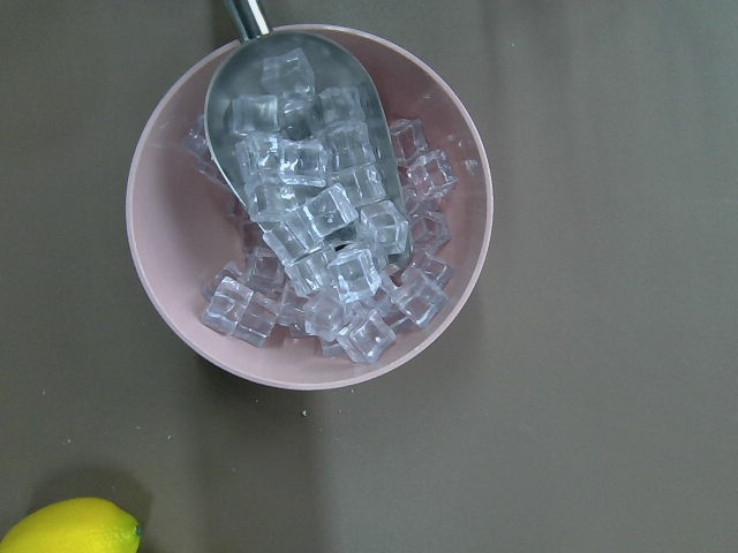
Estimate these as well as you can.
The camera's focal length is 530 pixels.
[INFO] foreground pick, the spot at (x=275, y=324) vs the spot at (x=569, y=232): the spot at (x=275, y=324)
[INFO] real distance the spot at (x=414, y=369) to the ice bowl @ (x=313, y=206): 14.9 centimetres
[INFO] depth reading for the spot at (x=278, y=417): 38.1 centimetres
